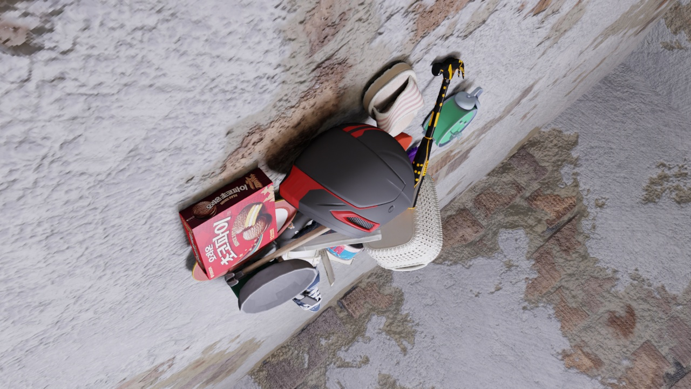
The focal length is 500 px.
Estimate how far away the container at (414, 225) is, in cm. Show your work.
Edge pixels: (433, 181), (368, 254)
Actual size across the line of sight ~ 22.8 cm
Size in the image = sqrt((433 - 368)**2 + (254 - 181)**2) = 98 px
Depth = focal length * actual size / size in the image = 500 * 22.8 / 98 = 116.3 cm
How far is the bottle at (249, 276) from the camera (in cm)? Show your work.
Edge pixels: (235, 296), (277, 258)
Actual size across the line of sight ~ 12.7 cm
Size in the image = sqrt((277 - 235)**2 + (296 - 258)**2) = 57 px
Depth = focal length * actual size / size in the image = 500 * 12.7 / 57 = 111.4 cm
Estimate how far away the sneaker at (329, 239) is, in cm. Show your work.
Edge pixels: (279, 246), (381, 233)
Actual size across the line of sight ~ 21.6 cm
Size in the image = sqrt((381 - 279)**2 + (246 - 233)**2) = 103 px
Depth = focal length * actual size / size in the image = 500 * 21.6 / 103 = 104.9 cm
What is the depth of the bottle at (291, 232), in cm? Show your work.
Edge pixels: (302, 213), (278, 243)
Actual size across the line of sight ~ 8.1 cm
Size in the image = sqrt((302 - 278)**2 + (243 - 213)**2) = 38 px
Depth = focal length * actual size / size in the image = 500 * 8.1 / 38 = 106.6 cm
